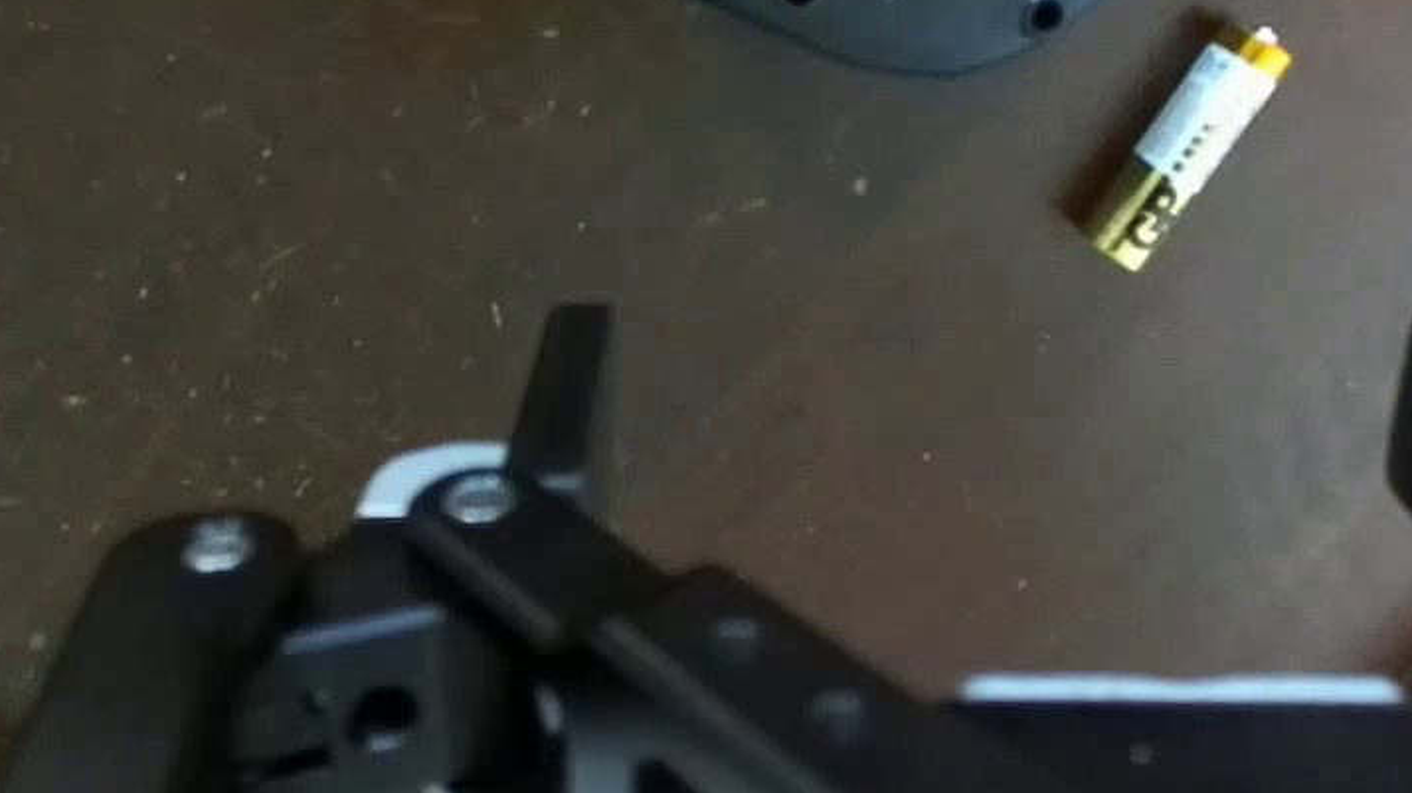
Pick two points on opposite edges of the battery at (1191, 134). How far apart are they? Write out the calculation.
Physical size ~ 5.0 cm
Edge pixels: (1108, 256), (1265, 28)
Size in the image = sqrt((1265 - 1108)**2 + (256 - 28)**2) = 277 px
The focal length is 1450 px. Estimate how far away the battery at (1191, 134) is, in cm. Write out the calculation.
Depth = focal length * physical size / size in the image = 1450 * 5.0 / 277 = 26.2 cm
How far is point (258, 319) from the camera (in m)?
0.256
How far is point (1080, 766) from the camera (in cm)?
8.8
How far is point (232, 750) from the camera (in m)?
0.089
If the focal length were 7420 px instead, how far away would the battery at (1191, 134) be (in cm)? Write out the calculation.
Depth = focal length * physical size / size in the image = 7420 * 5.0 / 277 = 133.9 cm
